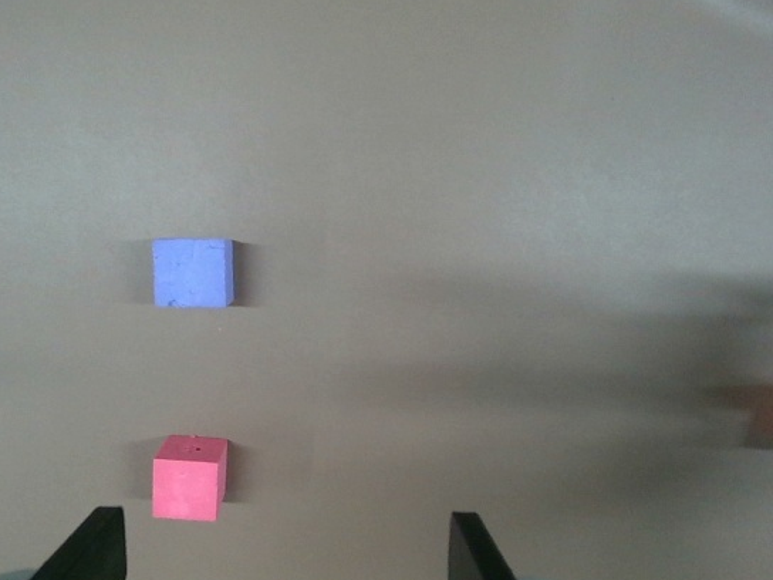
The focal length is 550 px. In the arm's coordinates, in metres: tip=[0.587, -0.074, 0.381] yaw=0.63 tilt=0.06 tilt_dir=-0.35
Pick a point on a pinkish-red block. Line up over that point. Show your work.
Pinkish-red block: at (191, 462)
Spot straight below the gripper: (300, 344)
Gap right in the image ≈ -0.102 m
Gap up in the image ≈ -0.100 m
Image right, in the arm's axes = (cos(yaw), sin(yaw)) = (cos(0.63), sin(0.63)) = (0.808, 0.589)
Image up, in the arm's axes = (-sin(yaw), cos(yaw)) = (-0.589, 0.808)
Move = gap right × image right + gap up × image up = -0.102 × (0.808, 0.589) + (-0.100) × (-0.589, 0.808) = (-0.024, -0.141) m
Target = tip + move = (0.587, -0.074) + (-0.024, -0.141) = (0.563, -0.215) m
Length of the move = √((-0.024)² + (-0.141)²) = 0.143 m
Lined up before moving (within 0.02 m)? 0.143 ≥ 0.02, so no
